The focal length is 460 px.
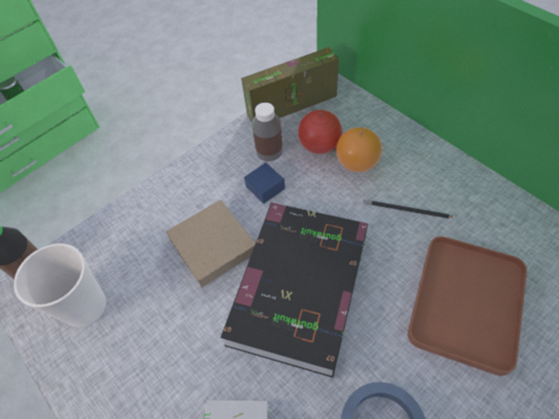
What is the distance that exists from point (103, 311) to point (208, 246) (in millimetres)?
178

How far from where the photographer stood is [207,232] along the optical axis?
0.704 meters

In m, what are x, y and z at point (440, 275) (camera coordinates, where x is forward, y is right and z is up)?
(0.665, 0.235, -0.096)

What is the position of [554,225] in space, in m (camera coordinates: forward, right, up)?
(0.703, 0.423, -0.025)

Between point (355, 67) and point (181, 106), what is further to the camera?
point (181, 106)

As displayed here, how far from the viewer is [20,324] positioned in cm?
66.4

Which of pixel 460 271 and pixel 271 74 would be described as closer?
pixel 460 271

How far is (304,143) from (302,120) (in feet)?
0.127

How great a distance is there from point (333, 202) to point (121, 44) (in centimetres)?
212.4

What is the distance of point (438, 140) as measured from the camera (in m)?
0.812

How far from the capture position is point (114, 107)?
85.47 inches

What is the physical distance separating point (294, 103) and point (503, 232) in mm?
421

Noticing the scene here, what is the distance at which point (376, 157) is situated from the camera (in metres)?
0.741

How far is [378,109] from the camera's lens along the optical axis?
0.864 m

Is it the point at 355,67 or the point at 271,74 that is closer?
the point at 271,74

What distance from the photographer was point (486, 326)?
61.9cm

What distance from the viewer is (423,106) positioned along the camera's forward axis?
80.3 centimetres
